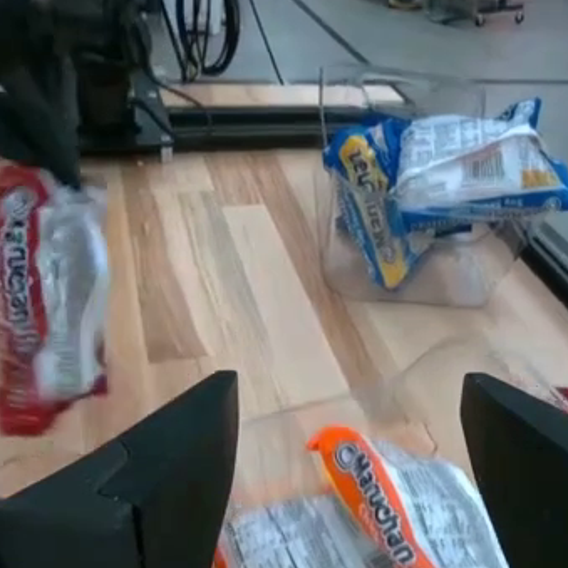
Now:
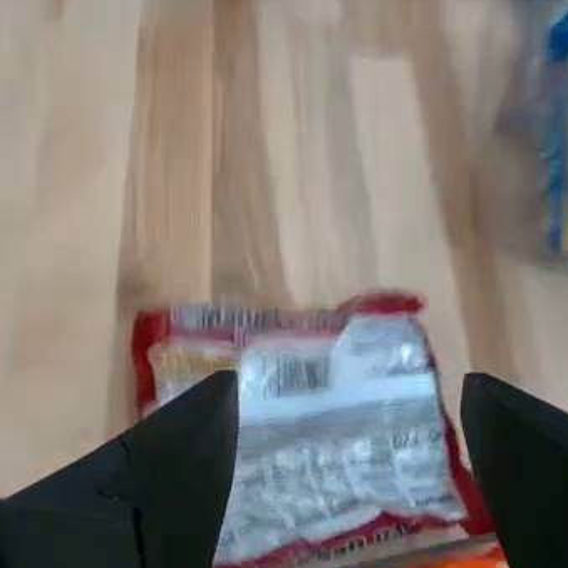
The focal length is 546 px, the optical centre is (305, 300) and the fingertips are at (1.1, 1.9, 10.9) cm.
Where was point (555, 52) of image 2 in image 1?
[335, 168]
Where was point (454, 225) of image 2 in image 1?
[313, 289]
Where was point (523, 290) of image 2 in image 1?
[369, 318]
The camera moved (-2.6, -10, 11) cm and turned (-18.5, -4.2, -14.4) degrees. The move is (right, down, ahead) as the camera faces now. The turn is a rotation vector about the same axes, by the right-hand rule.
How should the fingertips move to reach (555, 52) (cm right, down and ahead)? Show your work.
Same point in image 1: (335, 168)
Lens distortion: small
Without the rotation = (335, 168) rotated by (18.5, 4.2, 14.4) degrees = (444, -23)
Disparity in x = 444 − 555 = -111 px
Pixels from centre = 444 − 305 = 139 px
Depth = (focal length × move right − pixels from centre × move ahead) ÷ disparity = (546 × (-2.6) − 139 × 11) ÷ (-111) = (-1419.6 − 1529) ÷ (-111) = -2948.6 ÷ (-111) = 26.6 cm
Right of the camera ≈ 12.3 cm
Down from the camera ≈ -12.2 cm
From the fingertips = (right, down, depth) − fingertips = (12.3, -12.2, 26.6) − (1.1, 1.9, 10.9) = (11.2, -14.1, 15.7) cm
Between the fingers? no
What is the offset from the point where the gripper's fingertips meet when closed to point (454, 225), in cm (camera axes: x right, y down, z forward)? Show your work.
Same point in image 1: (313, 289)
Lens distortion: small
Without the rotation = (313, 289) rotated by (18.5, 4.2, 14.4) degrees = (381, 114)
Disparity in y = 114 − 225 = -111 px
Pixels from centre = 114 − 300 = -186 px
Depth = (focal length × move down − pixels from centre × move ahead) ÷ disparity = (546 × (-10) − (-186) × 11) ÷ (-111) = (-5460 − (-2046)) ÷ (-111) = -3414 ÷ (-111) = 30.8 cm
Right of the camera = (x − centre x) × depth ÷ focal length = (454 − 305) × 30.8 ÷ 546 = 8.4 cm
Down from the camera = (y − centre y) × depth ÷ focal length = (225 − 300) × 30.8 ÷ 546 = -4.2 cm
From the fingertips = (right, down, depth) − fingertips = (8.4, -4.2, 30.8) − (1.1, 1.9, 10.9) = (7.3, -6.1, 19.9) cm
Between the fingers? no
